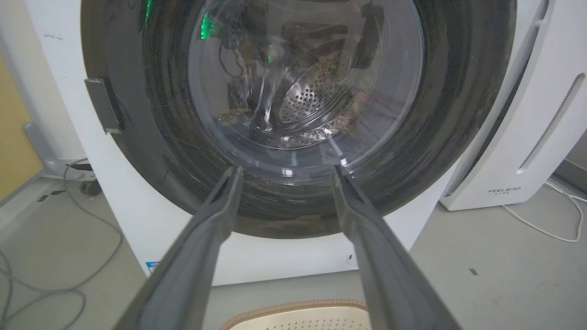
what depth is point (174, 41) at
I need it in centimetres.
24.5

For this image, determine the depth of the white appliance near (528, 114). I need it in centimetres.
57.0

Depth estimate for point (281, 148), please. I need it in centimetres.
37.8

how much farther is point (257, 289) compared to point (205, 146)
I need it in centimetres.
21.1

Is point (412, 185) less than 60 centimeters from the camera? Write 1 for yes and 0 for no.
1

